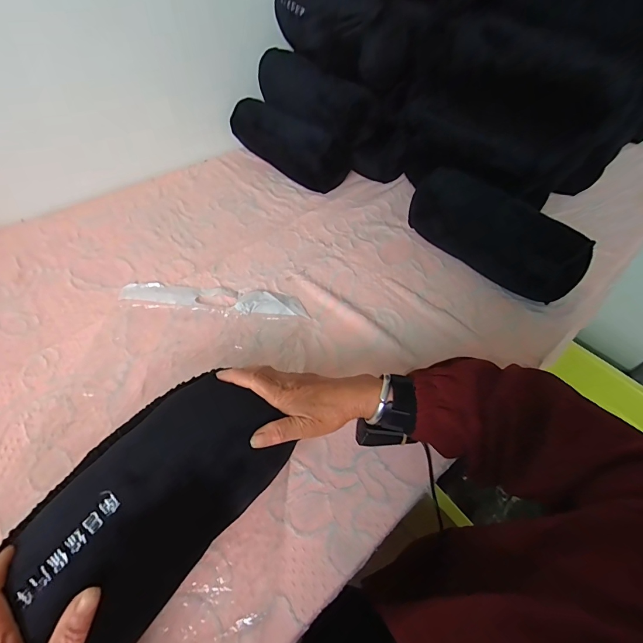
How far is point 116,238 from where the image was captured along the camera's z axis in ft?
2.19

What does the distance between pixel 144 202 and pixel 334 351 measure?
0.52 m

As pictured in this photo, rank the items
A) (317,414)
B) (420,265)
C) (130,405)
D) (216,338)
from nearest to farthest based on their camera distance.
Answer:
(317,414), (130,405), (216,338), (420,265)

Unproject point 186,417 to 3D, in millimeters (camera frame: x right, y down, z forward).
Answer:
(-130, 92, 353)

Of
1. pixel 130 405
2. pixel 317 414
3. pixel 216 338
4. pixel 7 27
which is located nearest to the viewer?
pixel 317 414

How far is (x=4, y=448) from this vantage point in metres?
0.42

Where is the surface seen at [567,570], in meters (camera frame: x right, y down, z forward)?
(0.173, 0.175, 0.258)

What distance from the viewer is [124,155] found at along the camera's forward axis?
0.92m

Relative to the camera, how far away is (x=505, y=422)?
0.34 metres

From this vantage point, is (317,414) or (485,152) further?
(485,152)

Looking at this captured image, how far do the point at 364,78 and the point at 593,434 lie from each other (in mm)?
660

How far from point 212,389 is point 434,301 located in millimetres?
377

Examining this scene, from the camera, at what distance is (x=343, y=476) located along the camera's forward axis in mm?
422

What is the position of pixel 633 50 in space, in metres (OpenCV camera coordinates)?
(0.421, -0.365, 0.495)

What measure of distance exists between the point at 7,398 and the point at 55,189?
65.1 cm

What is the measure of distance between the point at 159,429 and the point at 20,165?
2.880ft

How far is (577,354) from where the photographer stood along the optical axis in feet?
2.85

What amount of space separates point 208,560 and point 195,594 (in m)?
0.03

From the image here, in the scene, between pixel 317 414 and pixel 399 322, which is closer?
pixel 317 414

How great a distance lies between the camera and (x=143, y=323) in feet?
1.79

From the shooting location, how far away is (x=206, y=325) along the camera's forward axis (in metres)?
0.54

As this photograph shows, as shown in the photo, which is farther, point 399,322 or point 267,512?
point 399,322

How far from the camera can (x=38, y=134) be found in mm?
840
